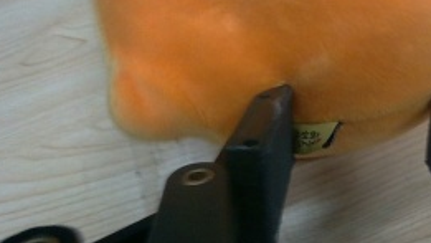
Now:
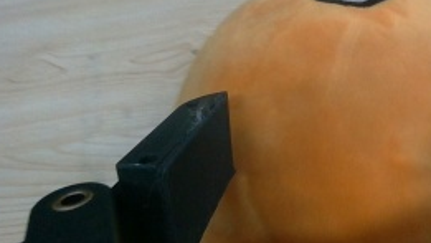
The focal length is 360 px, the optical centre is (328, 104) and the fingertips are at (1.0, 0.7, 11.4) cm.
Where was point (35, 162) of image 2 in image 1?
[75, 146]
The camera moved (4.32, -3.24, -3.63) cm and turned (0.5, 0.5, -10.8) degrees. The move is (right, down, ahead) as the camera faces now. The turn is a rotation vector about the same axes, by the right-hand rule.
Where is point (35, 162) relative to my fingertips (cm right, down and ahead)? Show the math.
In image 1: (75, 146)
Lens distortion: small
Without the rotation = (75, 146) rotated by (-0.5, -0.5, 10.8) degrees = (66, 101)
Shift in y = 101 - 162 = -61 px
Pixels from centre = 101 - 104 = -3 px
Depth = (focal length * move down - pixels from centre * move ahead) / shift = (360 * (-3.24) - (-3) * (-3.63)) / (-61) = (-1166.4 - 10.89) / (-61) = -1177.29 / (-61) = 19.3 cm
Right of the camera: about -15.9 cm
Down from the camera: about 3.2 cm
From the fingertips = (right, down, depth) - fingertips = (-15.9, 3.2, 19.3) - (1.0, 0.7, 11.4) = (-16.9, 2.5, 7.9) cm
Between the fingers? no
